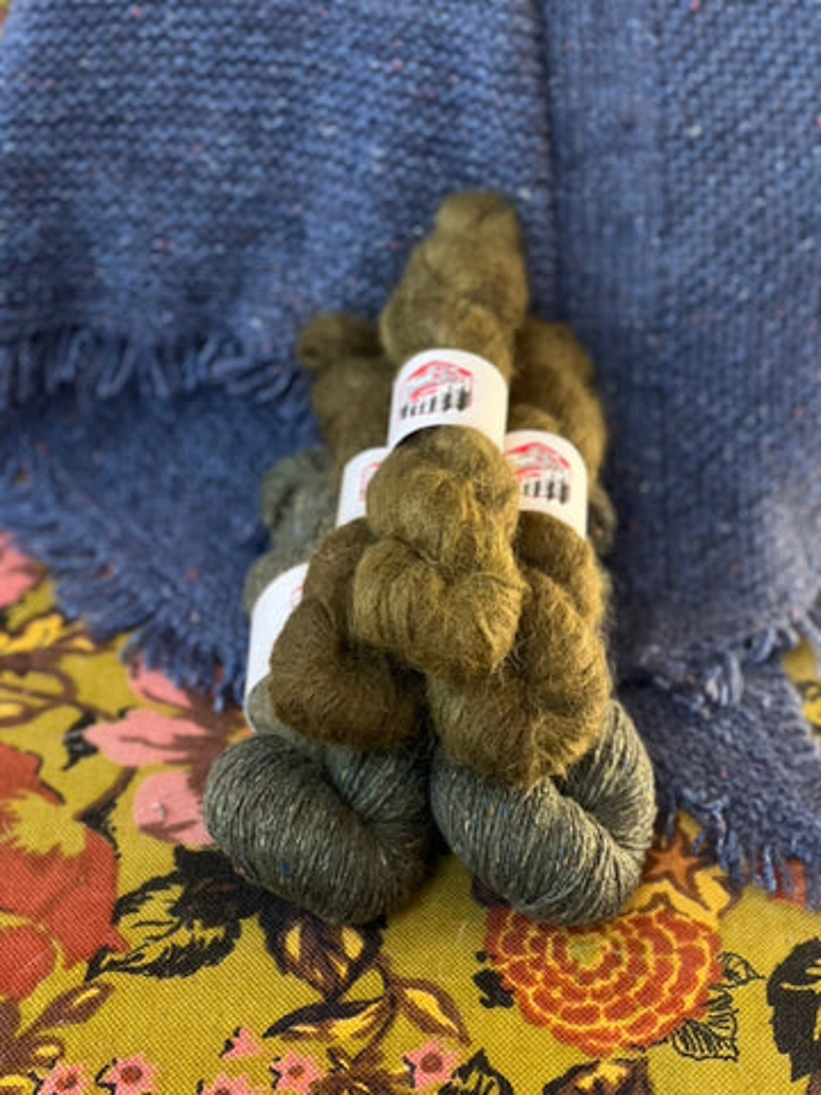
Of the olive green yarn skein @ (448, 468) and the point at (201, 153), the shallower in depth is the olive green yarn skein @ (448, 468).
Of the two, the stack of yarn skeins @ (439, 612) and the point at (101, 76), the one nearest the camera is the stack of yarn skeins @ (439, 612).
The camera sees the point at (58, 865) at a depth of 70.2 cm.
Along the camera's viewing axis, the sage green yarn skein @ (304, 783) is 66.9 cm out.
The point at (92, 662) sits 82.0 cm from the camera.
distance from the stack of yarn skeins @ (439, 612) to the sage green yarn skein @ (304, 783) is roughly 9.1 cm
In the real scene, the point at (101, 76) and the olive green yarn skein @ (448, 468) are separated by 27.9 cm, point to point.
